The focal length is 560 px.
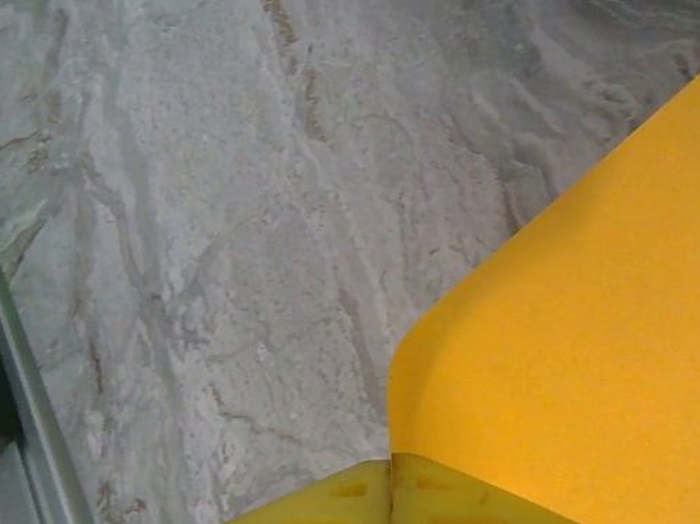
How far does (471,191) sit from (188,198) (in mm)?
129

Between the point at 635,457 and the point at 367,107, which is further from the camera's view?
the point at 367,107

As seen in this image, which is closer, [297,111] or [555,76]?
[555,76]

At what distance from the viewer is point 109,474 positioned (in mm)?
218

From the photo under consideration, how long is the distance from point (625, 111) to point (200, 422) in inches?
6.59

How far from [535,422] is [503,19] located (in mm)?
124

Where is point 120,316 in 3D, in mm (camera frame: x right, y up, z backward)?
(-98, -24, -243)

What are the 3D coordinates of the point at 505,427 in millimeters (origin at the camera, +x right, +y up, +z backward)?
(38, -40, -132)

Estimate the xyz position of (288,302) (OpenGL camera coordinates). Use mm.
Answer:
(-21, -14, -191)

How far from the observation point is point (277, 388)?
7.19 inches

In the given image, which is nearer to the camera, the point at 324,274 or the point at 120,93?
the point at 324,274

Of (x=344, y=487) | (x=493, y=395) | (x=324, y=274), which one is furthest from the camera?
(x=324, y=274)

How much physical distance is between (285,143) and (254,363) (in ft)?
0.276

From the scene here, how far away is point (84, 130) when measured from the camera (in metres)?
0.312

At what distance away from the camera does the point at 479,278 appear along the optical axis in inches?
5.91

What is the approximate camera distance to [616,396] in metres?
0.120

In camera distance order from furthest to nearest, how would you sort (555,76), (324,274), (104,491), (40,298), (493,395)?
(40,298), (104,491), (324,274), (555,76), (493,395)

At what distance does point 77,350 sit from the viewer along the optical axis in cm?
25.4

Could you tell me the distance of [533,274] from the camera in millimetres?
140

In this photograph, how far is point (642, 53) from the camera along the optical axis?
0.145 metres

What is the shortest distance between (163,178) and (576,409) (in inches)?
7.94

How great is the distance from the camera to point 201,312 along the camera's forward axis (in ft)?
0.704

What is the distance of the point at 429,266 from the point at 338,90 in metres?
0.083
